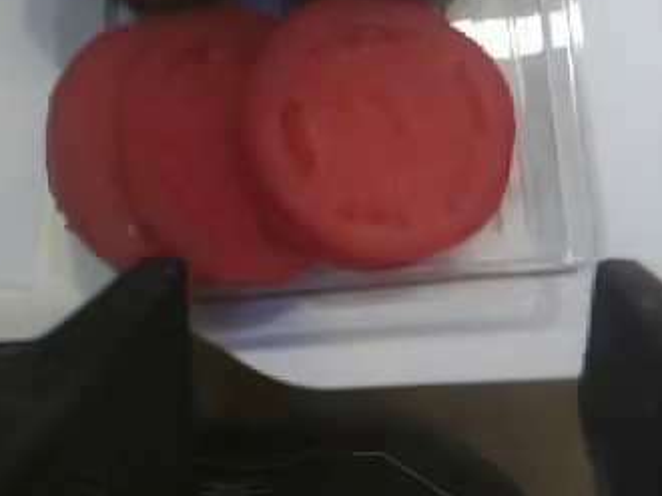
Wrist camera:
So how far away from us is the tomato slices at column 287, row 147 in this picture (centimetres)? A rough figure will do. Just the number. 27
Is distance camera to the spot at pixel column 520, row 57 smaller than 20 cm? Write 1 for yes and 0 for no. 0
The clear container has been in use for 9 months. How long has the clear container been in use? It has been in use for 9 months.
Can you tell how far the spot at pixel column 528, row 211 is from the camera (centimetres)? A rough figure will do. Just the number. 30
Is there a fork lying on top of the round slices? No, there is no fork on the slices.
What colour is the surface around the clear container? Mostly white.
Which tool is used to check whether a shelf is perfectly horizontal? A spirit level.
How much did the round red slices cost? Can't tell from the photo.
